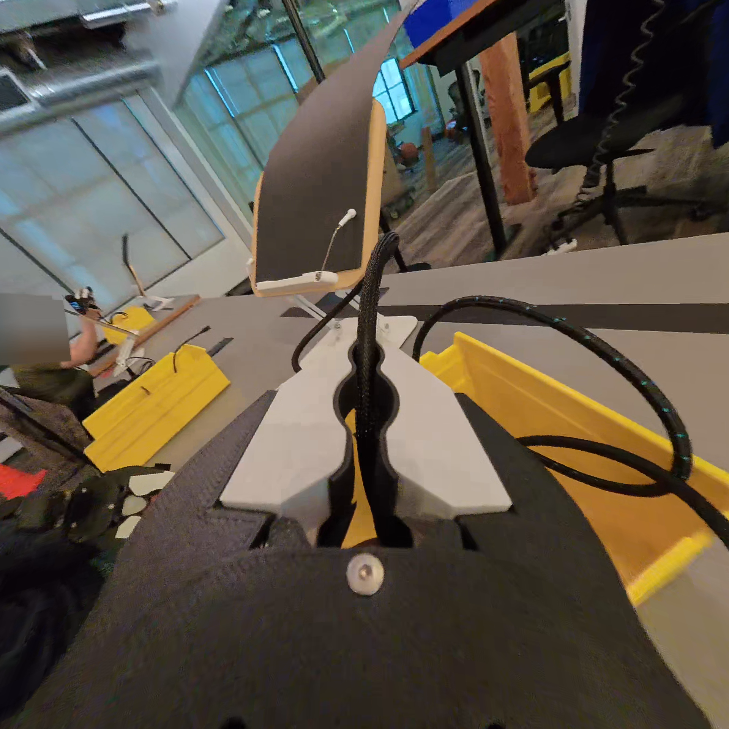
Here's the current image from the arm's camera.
lens-to-spot at pixel (213,113) distance: 4.78 m
lens-to-spot at pixel (86,168) distance: 4.06 m
lens-to-spot at pixel (625,209) distance: 1.73 m
lens-to-spot at pixel (70,150) distance: 3.94 m
lens-to-spot at pixel (721,506) distance: 0.14 m
lens-to-spot at pixel (706,654) distance: 0.17 m
sensor-to-spot at pixel (394,203) distance: 3.94 m
